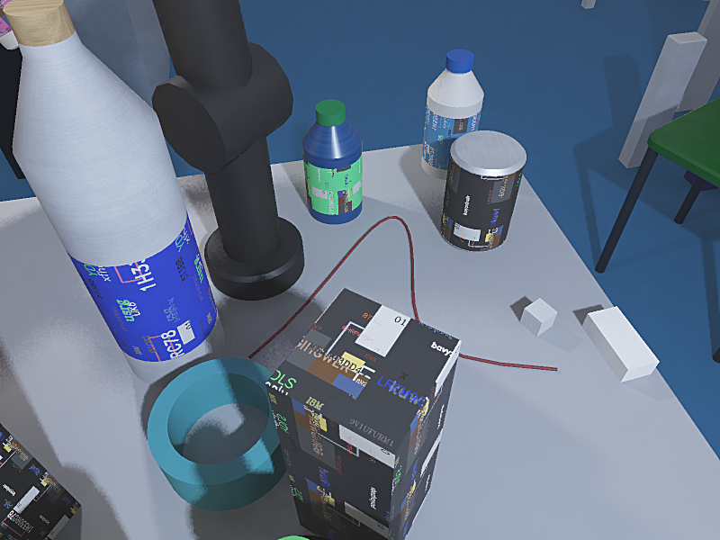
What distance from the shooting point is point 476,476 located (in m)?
0.437

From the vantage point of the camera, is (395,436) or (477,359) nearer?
(395,436)

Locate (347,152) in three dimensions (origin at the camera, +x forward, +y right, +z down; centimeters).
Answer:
(57.4, -1.2, -12.1)

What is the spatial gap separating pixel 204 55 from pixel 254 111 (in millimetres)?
54

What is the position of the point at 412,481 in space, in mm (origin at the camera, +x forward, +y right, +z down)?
(326, 31, 124)

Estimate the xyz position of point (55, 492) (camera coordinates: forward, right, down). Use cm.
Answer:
(39.2, -21.4, 15.6)

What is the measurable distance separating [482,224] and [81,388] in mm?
408

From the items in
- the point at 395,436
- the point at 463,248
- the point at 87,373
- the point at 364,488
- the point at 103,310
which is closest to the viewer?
the point at 395,436

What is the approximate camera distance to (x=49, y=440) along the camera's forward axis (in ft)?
1.509

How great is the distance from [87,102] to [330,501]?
27.2 cm

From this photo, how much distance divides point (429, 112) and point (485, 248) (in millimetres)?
174

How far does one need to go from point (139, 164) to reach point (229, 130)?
0.301ft

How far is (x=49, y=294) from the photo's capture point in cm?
56.8

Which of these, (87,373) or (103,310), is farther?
(87,373)

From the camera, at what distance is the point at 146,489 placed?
0.432 m

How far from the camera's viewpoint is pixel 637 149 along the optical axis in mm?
1931

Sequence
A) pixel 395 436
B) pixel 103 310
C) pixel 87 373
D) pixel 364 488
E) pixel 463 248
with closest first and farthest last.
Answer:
pixel 395 436 < pixel 364 488 < pixel 103 310 < pixel 87 373 < pixel 463 248

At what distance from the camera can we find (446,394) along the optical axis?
12.33 inches

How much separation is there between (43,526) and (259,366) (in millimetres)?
184

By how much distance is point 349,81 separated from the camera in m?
2.427

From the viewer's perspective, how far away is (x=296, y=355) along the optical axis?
27.9cm

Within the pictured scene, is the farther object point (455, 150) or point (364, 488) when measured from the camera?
point (455, 150)

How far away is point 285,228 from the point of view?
22.92 inches
